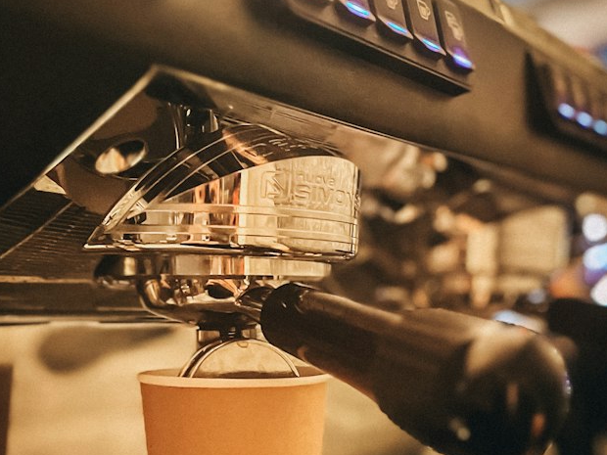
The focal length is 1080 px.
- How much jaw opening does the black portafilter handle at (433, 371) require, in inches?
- 1.6 inches
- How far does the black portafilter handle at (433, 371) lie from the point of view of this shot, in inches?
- 13.2 inches
